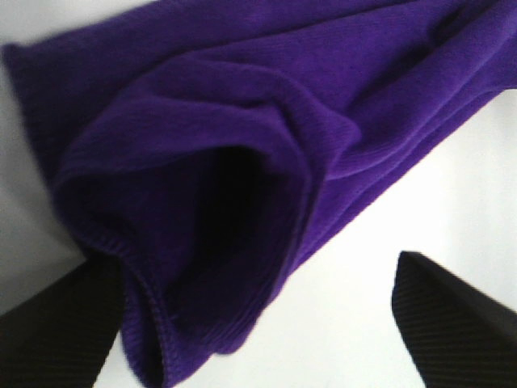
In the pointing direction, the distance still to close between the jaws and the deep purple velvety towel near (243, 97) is 1.2 in.
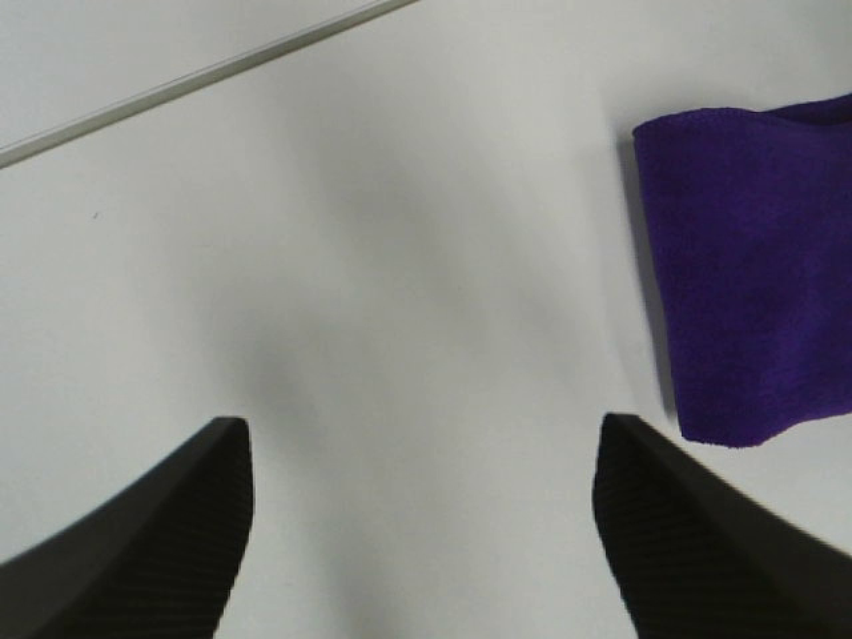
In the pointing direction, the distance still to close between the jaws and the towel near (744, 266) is 5.8 in.
